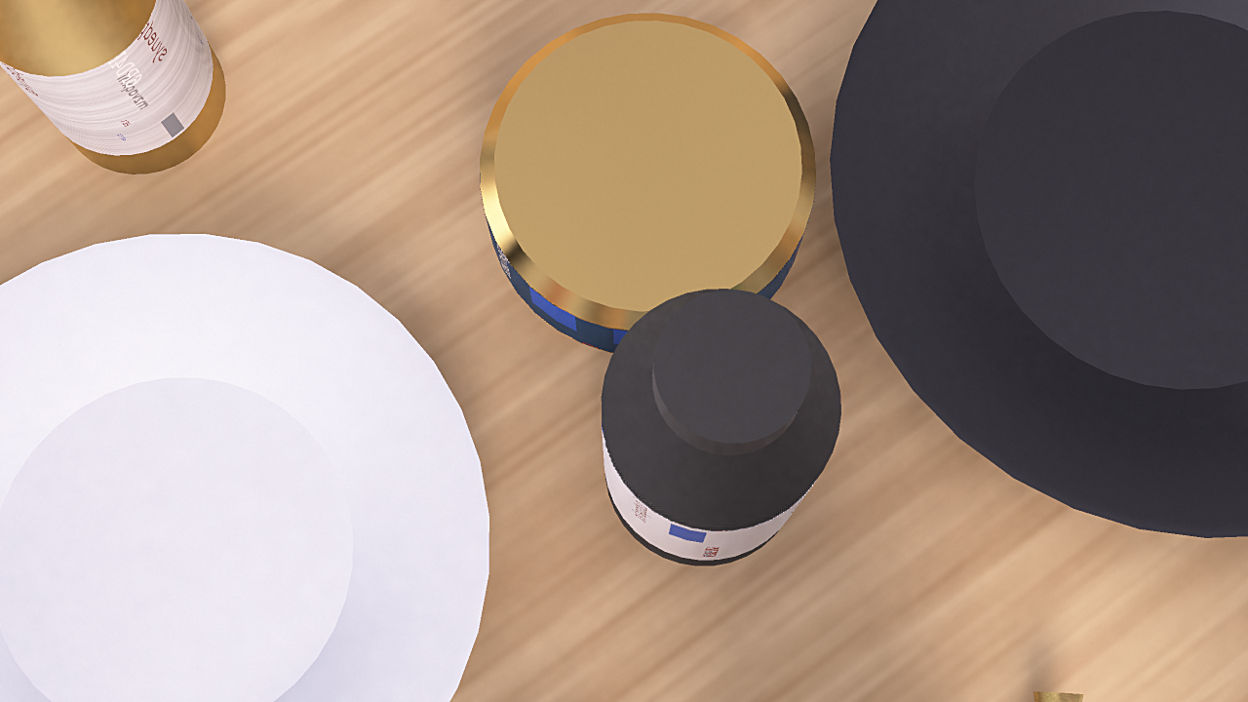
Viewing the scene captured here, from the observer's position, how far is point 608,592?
418mm

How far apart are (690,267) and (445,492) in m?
0.084

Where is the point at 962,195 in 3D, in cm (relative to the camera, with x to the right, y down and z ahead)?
(9.1, -4.2, 43.7)

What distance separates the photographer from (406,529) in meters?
0.411

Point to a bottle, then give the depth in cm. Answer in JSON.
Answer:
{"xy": [716, 424], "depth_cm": 30.8}

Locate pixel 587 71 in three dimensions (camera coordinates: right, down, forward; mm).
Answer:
(-9, -71, 414)

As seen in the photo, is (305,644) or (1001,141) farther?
(1001,141)

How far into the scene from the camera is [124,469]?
42.1cm

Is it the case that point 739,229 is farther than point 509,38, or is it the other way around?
point 509,38

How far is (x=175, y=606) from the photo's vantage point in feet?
1.355

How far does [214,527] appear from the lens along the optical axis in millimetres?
418

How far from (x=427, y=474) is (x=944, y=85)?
0.172 metres

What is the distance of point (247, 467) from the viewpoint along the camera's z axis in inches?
16.59

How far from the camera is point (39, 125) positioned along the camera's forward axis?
44.8 centimetres

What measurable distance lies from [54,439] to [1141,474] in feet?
0.912

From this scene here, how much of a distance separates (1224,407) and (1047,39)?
4.35 inches

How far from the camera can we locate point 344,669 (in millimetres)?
406
